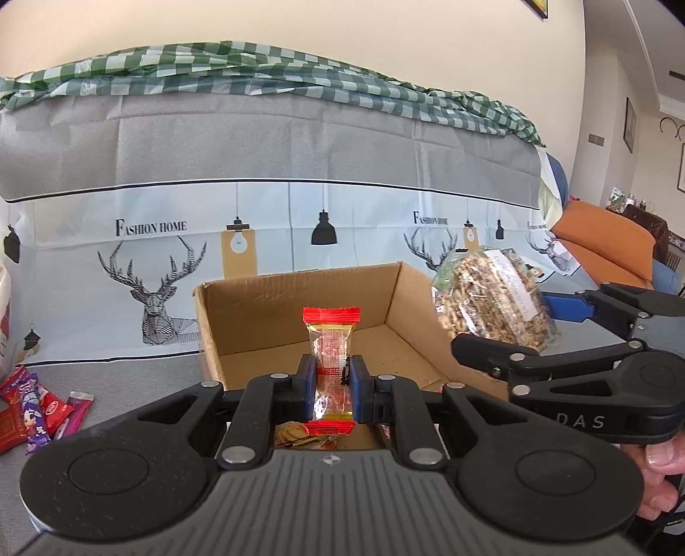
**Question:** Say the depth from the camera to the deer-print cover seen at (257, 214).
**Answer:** approx. 54.4 cm

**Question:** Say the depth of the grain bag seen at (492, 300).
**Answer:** approx. 17.5 cm

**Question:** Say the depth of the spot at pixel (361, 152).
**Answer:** approx. 62.4 cm

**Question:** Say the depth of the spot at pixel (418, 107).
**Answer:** approx. 66.8 cm

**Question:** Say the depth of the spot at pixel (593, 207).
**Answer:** approx. 100.8 cm

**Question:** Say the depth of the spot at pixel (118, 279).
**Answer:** approx. 43.5 cm

